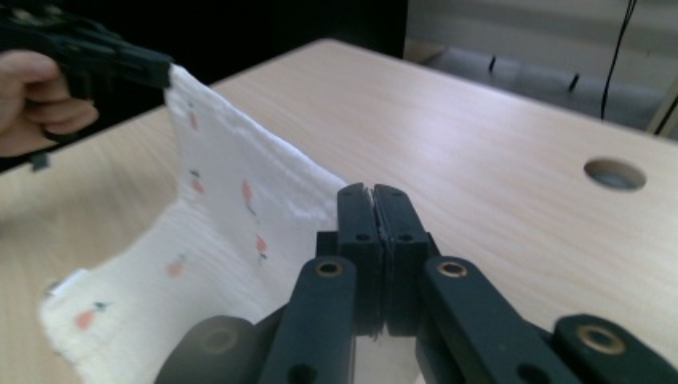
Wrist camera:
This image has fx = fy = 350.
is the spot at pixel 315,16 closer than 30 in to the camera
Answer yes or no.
No.
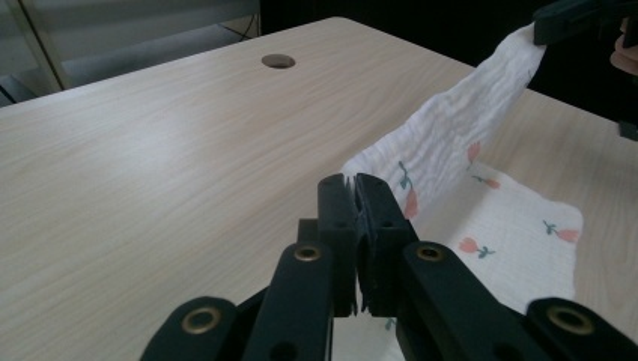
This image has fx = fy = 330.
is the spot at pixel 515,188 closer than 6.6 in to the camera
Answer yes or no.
No.
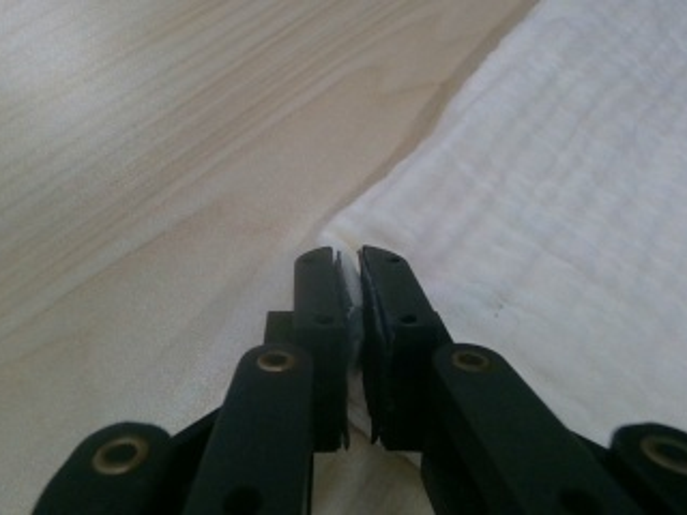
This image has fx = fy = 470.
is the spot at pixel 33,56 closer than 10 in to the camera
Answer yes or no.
Yes.
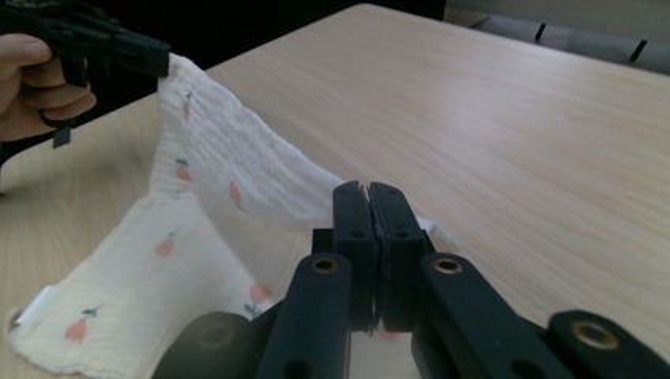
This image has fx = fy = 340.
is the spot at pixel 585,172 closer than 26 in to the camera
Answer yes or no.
Yes.
